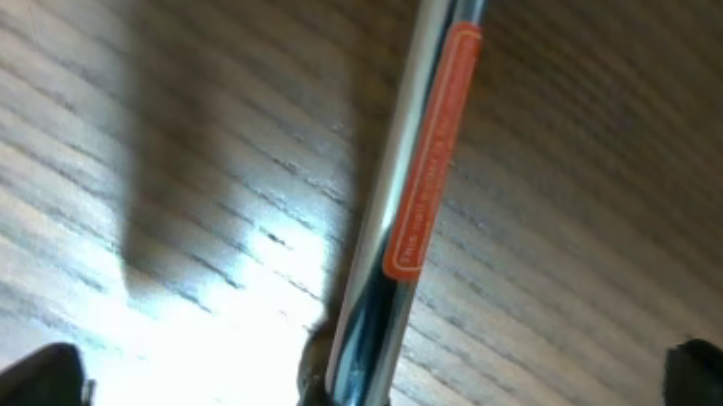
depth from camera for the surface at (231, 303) Approximately 12.4 cm.
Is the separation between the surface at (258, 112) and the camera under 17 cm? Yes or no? Yes.
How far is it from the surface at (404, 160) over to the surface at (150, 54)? Approximately 5.1 cm.
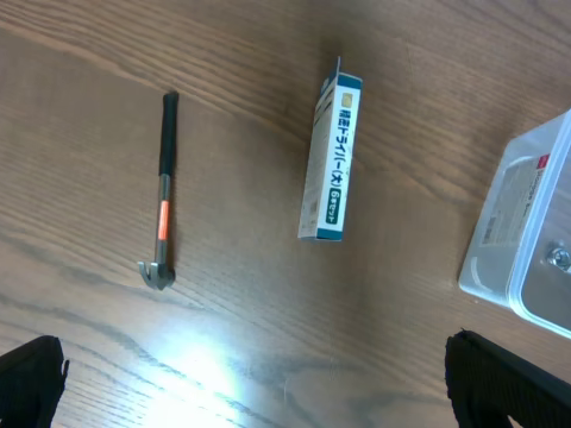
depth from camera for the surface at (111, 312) Approximately 35.2 cm.
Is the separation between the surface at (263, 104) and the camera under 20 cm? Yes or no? No.
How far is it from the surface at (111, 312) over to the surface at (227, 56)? Approximately 27.5 cm.
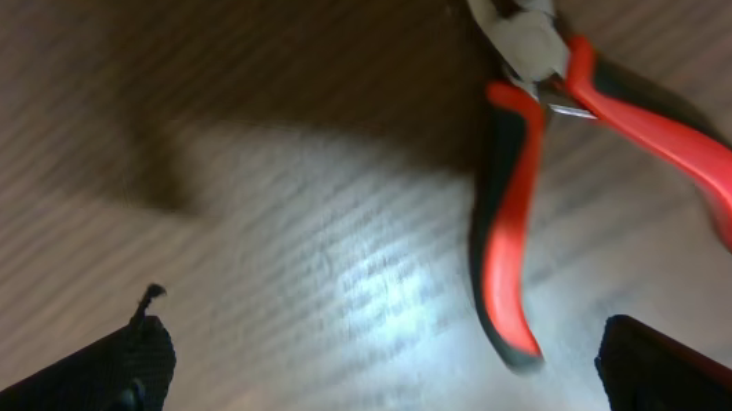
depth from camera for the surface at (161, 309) Approximately 13.5 cm.
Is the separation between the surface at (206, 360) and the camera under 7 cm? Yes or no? No.
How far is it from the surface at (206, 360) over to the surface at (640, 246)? Approximately 13.4 cm.
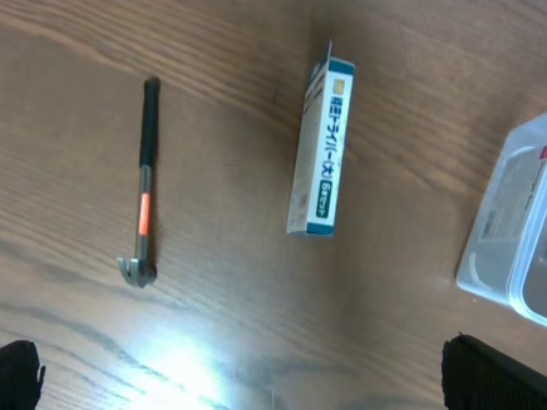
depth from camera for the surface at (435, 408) Approximately 37.5 cm.
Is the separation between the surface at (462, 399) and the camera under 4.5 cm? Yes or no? No.
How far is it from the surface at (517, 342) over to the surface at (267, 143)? Approximately 29.5 cm.
